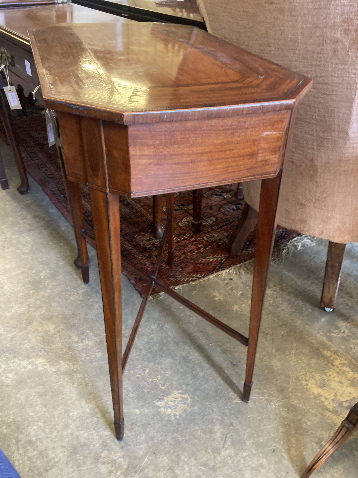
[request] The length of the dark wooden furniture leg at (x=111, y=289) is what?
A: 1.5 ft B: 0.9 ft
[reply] A
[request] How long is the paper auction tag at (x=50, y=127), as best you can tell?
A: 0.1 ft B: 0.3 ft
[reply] B
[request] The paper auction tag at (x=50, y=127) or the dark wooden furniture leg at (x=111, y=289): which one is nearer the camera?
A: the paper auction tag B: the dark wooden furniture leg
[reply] B
